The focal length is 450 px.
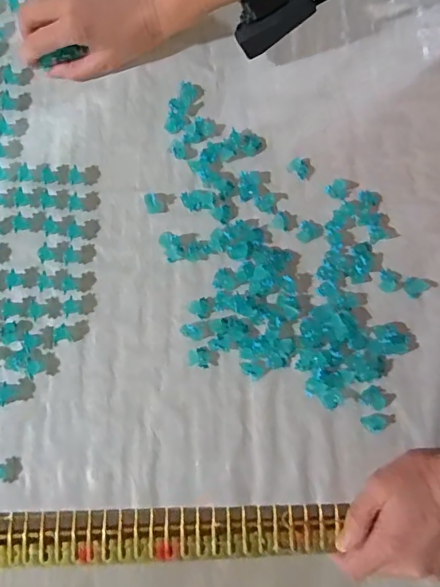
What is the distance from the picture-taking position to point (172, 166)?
0.416 meters

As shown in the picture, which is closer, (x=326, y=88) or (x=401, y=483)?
(x=401, y=483)

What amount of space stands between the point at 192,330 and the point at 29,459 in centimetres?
17.1

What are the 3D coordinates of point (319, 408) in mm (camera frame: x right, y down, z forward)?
(83, 94, 418)

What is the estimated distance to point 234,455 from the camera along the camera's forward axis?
0.402 metres

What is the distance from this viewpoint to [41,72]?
39.7cm

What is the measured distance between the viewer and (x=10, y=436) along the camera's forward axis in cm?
39.1

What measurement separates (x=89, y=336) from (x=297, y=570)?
0.281 metres

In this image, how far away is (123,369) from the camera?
15.88 inches

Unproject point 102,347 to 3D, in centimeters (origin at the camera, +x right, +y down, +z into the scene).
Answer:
(-10.5, 4.3, 40.3)

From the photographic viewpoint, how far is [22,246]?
40.1 centimetres

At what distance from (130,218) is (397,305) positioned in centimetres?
25.4

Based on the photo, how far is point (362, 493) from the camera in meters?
0.400

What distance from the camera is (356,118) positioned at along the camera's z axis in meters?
0.421

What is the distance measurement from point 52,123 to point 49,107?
16 mm

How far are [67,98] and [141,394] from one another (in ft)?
0.925

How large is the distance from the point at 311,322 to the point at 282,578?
8.93 inches

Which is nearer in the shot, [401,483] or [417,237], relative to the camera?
[401,483]

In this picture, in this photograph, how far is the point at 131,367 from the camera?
40.5 centimetres

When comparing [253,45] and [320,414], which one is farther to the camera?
[320,414]

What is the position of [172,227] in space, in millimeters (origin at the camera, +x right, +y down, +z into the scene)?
(-46, -65, 416)
